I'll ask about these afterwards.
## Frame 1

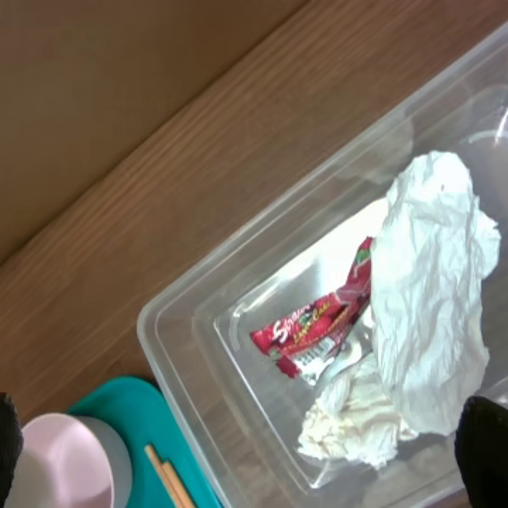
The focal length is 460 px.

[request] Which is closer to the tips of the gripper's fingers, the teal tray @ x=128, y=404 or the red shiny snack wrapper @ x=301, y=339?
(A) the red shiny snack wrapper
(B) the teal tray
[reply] A
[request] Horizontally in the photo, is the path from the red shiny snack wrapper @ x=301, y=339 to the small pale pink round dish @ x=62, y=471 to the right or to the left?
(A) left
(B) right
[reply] A
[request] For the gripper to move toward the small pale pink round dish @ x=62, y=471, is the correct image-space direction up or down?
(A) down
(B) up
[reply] A
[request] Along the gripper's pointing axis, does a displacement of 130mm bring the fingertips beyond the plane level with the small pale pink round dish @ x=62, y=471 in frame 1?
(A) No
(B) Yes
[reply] A
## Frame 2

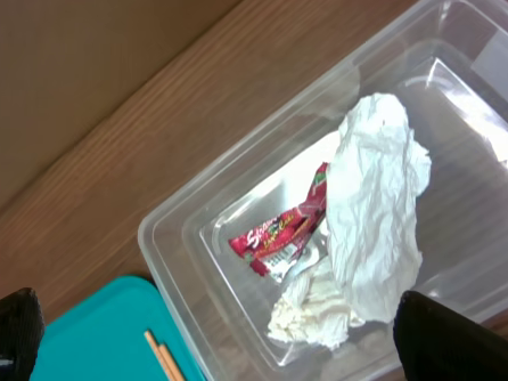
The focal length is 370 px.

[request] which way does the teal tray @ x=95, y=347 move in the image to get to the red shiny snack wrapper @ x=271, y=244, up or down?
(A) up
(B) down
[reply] A
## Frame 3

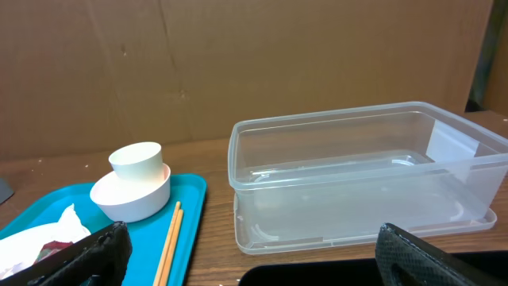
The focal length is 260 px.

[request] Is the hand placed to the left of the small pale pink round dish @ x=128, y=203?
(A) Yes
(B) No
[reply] B
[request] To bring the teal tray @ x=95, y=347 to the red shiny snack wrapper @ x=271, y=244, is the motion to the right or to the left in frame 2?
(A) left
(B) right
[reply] B
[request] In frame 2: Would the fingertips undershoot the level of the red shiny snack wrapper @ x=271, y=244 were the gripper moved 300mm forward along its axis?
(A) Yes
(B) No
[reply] B
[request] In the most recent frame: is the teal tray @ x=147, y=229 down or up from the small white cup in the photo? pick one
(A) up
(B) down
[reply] B
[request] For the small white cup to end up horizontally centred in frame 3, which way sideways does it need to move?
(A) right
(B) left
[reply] A
